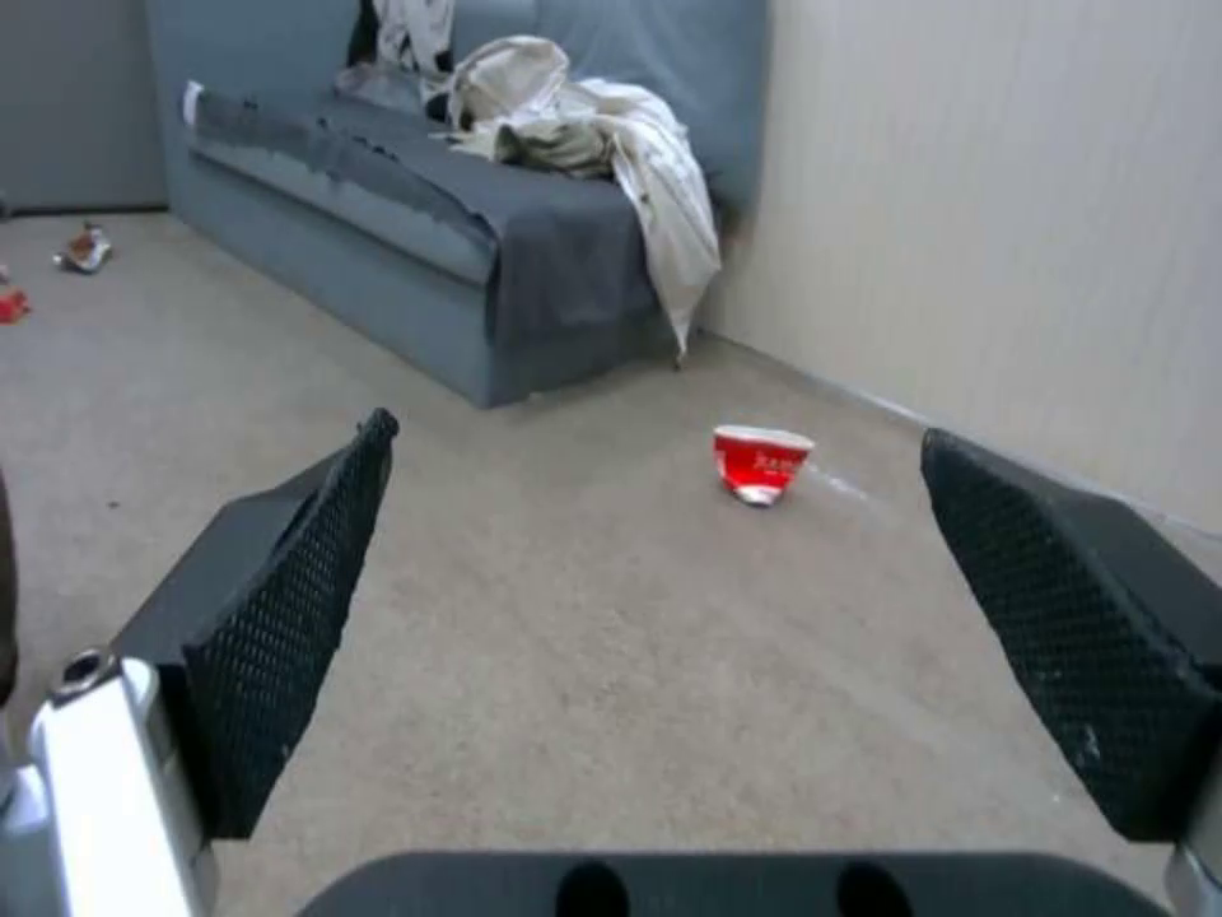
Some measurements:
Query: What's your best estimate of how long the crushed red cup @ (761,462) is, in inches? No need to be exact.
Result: about 5 inches
